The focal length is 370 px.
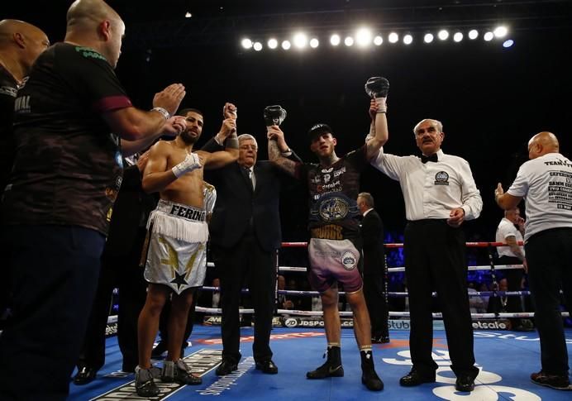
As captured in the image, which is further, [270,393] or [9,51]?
[270,393]

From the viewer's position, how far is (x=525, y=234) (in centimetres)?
242

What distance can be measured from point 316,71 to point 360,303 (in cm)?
661

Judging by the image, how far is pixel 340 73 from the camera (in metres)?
7.95

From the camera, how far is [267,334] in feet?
8.35

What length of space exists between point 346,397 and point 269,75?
732 centimetres

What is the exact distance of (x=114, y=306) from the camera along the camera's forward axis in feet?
19.5

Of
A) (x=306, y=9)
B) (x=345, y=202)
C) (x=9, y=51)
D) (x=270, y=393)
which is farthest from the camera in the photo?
(x=306, y=9)

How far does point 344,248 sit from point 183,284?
3.28 feet

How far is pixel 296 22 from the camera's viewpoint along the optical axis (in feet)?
21.7

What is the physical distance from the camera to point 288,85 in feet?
27.6

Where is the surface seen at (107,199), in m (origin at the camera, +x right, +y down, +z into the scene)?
(-0.52, 0.00, 1.09)

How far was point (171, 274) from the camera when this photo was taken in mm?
2088

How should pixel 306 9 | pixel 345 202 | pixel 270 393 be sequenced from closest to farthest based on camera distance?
pixel 270 393 < pixel 345 202 < pixel 306 9

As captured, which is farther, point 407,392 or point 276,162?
point 276,162

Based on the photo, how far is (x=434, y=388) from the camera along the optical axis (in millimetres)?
2035

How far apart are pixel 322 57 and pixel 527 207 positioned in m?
5.98

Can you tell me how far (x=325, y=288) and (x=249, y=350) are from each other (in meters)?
1.22

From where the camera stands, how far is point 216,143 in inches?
103

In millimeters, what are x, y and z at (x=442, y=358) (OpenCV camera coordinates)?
(1196, 1206, 2854)

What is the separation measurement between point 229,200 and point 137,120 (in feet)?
5.57

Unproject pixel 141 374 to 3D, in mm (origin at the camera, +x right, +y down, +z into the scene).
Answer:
(-736, 886, 1907)

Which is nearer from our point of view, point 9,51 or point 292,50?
point 9,51
